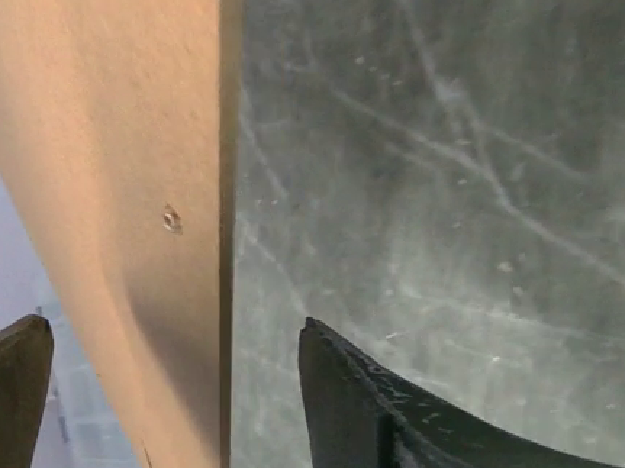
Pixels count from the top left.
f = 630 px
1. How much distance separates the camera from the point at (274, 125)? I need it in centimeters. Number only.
42.9
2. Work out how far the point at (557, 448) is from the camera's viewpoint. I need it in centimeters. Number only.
32.8
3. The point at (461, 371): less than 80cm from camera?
yes
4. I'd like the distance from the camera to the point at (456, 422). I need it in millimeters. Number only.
88
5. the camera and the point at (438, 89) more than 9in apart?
yes
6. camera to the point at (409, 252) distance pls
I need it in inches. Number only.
14.6
